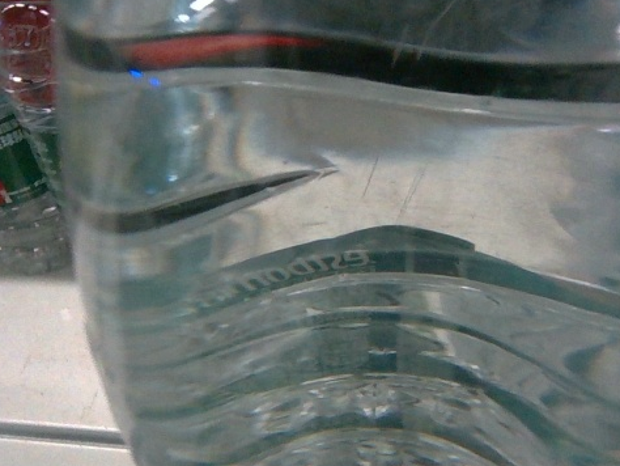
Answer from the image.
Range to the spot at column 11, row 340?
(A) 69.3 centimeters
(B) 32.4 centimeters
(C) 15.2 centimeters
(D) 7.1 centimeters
B
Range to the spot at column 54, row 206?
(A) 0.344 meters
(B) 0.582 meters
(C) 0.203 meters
A
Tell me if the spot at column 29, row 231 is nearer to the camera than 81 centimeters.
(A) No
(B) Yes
B
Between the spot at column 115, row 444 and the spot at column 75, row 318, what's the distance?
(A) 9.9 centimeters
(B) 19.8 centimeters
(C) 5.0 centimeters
A
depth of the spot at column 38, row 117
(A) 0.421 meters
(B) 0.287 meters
B
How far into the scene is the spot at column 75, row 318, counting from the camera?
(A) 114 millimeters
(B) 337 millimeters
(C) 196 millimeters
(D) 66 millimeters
B
